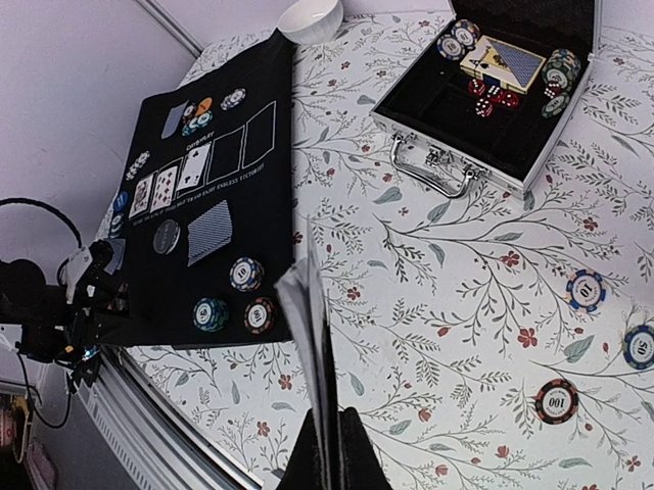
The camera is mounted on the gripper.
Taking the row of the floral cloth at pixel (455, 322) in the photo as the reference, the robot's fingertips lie below it.
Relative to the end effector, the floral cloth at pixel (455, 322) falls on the right.
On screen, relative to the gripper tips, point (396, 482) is lower.
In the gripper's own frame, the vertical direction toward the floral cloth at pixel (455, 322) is down.
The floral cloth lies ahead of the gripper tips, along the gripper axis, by 18.0cm.
